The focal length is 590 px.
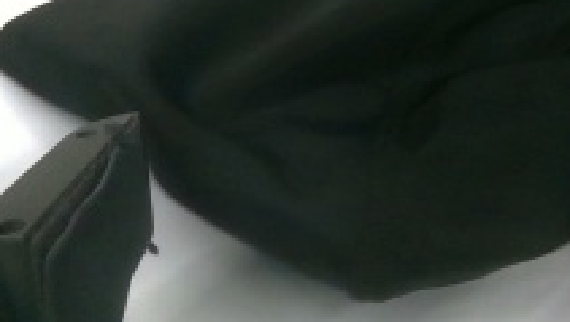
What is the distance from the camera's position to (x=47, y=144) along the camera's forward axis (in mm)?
147

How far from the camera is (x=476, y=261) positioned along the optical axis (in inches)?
5.01

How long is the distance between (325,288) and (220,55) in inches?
2.81

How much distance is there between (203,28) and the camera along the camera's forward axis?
0.524ft

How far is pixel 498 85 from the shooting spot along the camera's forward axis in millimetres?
165

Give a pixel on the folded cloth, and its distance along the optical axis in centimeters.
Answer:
[438, 1], 16.6 centimeters

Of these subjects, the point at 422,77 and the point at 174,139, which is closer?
the point at 174,139

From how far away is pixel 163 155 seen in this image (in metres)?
0.138

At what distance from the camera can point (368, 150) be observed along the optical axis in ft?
0.492

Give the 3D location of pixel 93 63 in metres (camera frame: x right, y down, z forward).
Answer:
(-0.048, -0.025, 0.148)

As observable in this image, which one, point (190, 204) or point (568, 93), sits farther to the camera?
point (568, 93)

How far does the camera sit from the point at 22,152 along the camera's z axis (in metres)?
0.149

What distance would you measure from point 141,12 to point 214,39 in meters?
0.022

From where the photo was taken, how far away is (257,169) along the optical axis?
13.9cm

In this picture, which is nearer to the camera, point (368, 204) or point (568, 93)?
point (368, 204)

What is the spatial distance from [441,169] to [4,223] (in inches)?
4.20

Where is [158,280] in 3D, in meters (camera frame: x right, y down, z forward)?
(-0.028, 0.026, 0.135)
